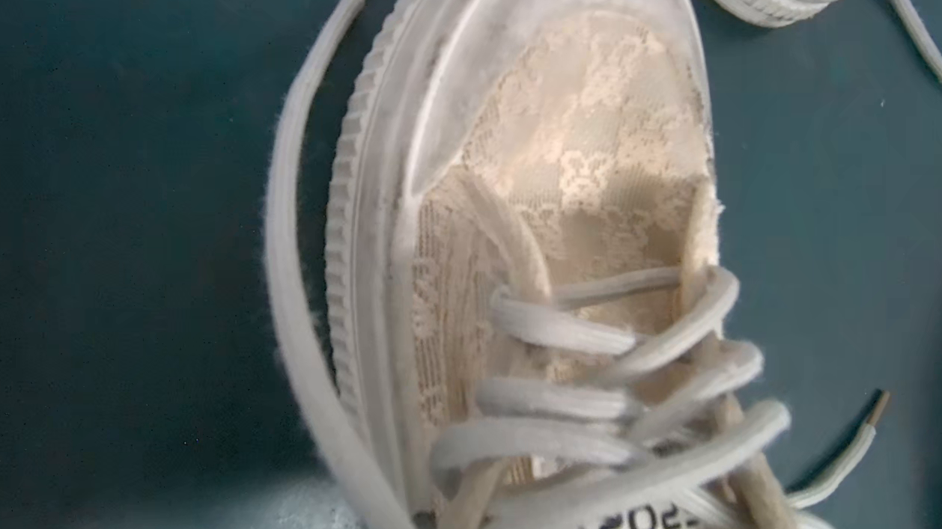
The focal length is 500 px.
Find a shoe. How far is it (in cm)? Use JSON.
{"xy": [532, 411], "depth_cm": 8.7}
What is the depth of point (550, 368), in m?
0.096
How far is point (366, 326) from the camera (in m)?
0.106
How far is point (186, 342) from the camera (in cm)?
12.2
